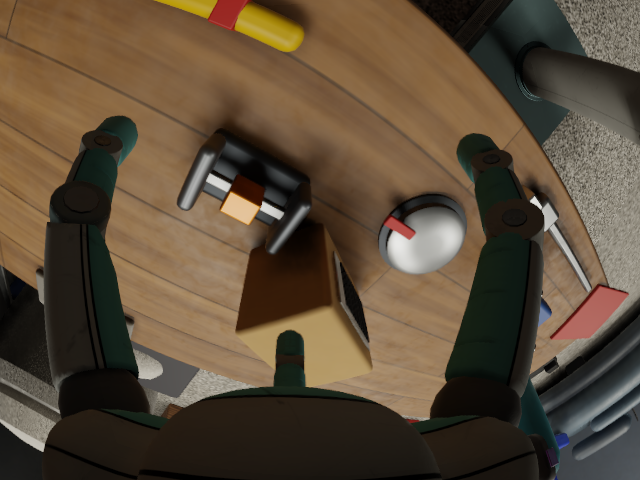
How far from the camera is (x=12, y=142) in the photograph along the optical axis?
0.976ft

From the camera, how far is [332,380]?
0.40 m

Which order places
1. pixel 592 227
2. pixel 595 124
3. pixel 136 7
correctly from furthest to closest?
pixel 592 227, pixel 595 124, pixel 136 7

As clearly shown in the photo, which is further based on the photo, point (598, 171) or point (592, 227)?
point (592, 227)

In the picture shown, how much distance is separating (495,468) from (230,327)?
1.951ft

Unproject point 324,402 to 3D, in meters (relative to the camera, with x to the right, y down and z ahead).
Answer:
(0.001, 0.019, 0.031)

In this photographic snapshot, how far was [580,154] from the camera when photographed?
1.17 metres

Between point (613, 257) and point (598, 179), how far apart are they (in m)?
1.05

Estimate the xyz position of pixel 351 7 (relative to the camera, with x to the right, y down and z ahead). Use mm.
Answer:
(35, -259, 264)

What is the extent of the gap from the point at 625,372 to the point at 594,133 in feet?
10.73

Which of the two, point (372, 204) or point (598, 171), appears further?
point (598, 171)

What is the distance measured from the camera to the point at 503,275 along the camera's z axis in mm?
71

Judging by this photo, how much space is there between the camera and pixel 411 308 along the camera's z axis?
566mm

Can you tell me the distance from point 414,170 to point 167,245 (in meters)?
0.39

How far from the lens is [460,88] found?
0.32m

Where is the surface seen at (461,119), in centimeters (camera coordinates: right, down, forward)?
(18.8, -16.0, 34.7)

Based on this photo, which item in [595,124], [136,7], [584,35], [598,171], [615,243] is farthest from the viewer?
[615,243]

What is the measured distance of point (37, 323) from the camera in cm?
102.6

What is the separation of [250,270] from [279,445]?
1.299 ft

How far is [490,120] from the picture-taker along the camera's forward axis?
13.64 inches

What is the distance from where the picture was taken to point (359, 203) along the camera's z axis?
419 millimetres

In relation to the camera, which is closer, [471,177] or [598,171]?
[471,177]

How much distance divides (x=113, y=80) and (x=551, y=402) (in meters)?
4.76
